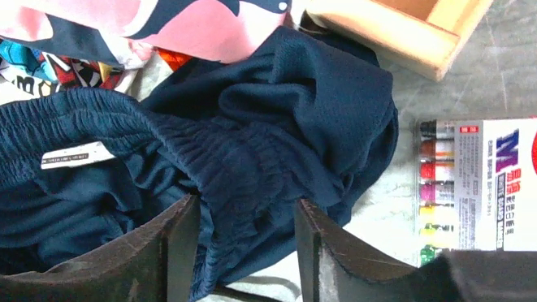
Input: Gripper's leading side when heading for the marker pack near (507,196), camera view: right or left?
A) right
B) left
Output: A
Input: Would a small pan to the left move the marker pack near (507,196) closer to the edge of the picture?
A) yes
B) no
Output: A
